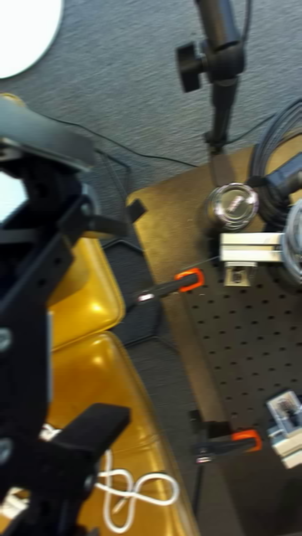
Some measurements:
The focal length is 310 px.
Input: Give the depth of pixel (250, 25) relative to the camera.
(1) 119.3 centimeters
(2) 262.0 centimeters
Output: (1) 119.3 centimeters
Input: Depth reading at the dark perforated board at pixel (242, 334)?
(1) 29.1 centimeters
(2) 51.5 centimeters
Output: (2) 51.5 centimeters
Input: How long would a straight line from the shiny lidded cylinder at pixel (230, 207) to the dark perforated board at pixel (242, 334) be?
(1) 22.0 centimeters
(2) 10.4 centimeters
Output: (1) 22.0 centimeters
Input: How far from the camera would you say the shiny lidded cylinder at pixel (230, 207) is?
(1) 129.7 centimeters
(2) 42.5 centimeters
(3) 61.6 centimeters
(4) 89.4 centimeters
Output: (2) 42.5 centimeters
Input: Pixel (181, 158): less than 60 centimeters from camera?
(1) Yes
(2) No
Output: (2) No
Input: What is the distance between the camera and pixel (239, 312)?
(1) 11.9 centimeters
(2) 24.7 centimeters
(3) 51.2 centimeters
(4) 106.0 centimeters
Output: (3) 51.2 centimeters
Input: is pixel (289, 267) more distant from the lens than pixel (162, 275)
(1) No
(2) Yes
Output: (1) No
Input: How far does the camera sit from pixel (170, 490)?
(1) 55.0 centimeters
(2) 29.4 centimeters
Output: (1) 55.0 centimeters
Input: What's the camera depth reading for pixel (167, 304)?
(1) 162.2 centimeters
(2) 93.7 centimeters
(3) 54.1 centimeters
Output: (3) 54.1 centimeters
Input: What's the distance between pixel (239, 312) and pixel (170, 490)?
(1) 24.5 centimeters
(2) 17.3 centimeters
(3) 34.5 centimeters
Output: (3) 34.5 centimeters
